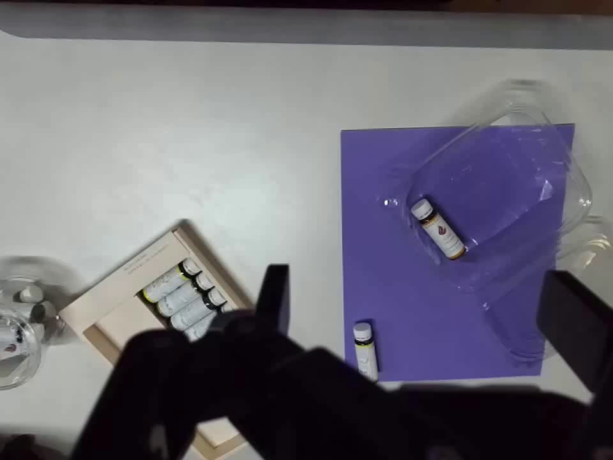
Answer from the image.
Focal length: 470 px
Query: Which object, the spot at pixel (256, 296) or the spot at pixel (73, 47), has more distance to the camera?
Result: spot at pixel (256, 296)
Query: Which object, the spot at pixel (406, 38) or the purple sheet at (359, 268), has more distance to the camera?
Result: purple sheet at (359, 268)
Query: Which object, the spot at pixel (115, 314) or the spot at pixel (533, 130), has more distance to the camera?
Result: spot at pixel (115, 314)
